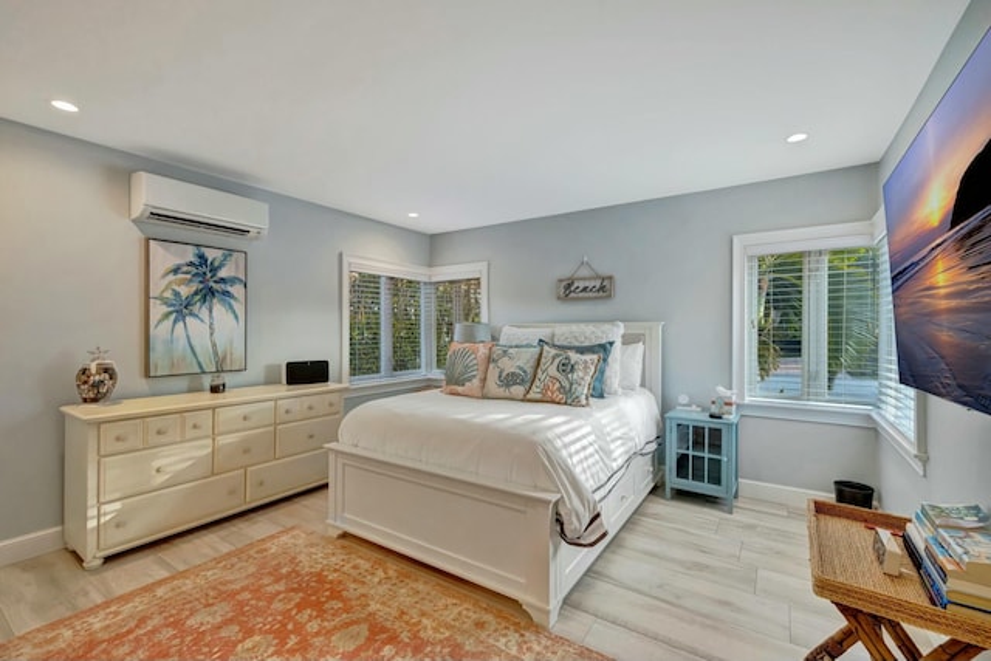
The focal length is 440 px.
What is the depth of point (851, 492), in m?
2.865
